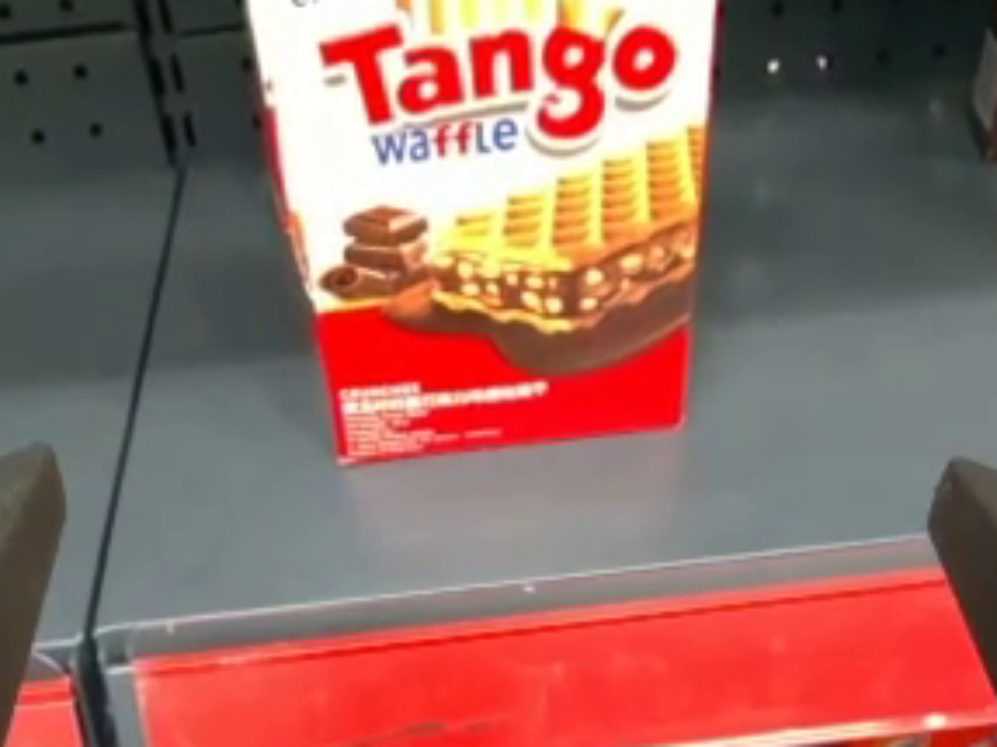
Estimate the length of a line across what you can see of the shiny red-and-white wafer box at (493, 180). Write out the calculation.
Real size: about 10.7 cm
Opposite edges: (276, 180), (703, 180)
Size in pixels = 703 - 276 = 427 px
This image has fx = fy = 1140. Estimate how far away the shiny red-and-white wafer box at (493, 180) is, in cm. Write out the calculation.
Distance from the camera = focal length * real size / size in pixels = 1140 * 10.7 / 427 = 28.6 cm
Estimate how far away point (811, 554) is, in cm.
27.5
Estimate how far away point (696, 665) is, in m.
0.270
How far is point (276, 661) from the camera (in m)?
0.265
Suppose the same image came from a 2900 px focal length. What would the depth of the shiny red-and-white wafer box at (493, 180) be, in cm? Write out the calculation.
Distance from the camera = focal length * real size / size in pixels = 2900 * 10.7 / 427 = 72.7 cm
